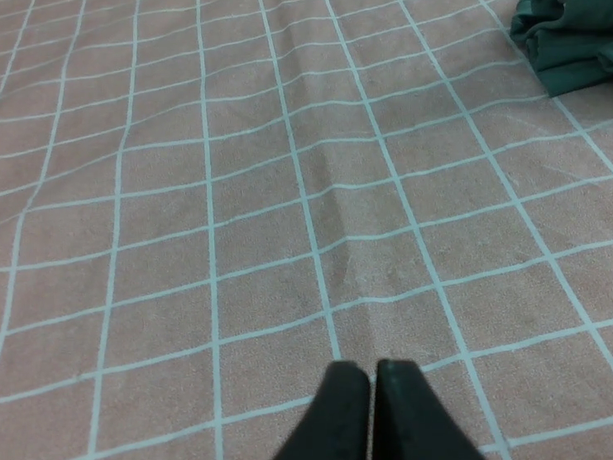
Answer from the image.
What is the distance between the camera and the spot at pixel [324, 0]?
About 53.7 cm.
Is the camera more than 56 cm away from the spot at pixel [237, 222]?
no
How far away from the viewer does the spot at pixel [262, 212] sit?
About 36.9 cm.
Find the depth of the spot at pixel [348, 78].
Depth: 44.4 cm.
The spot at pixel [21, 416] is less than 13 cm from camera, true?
no
